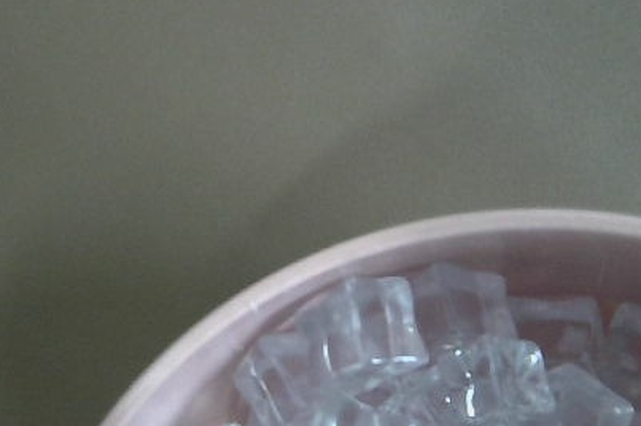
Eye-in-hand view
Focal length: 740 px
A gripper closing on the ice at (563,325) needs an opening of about 2.0 centimetres.
